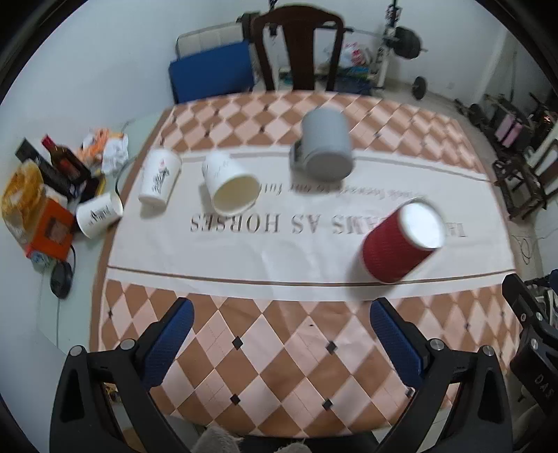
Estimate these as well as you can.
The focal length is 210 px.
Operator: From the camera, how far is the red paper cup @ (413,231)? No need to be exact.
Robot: 7 inches
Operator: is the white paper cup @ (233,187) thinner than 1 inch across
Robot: no
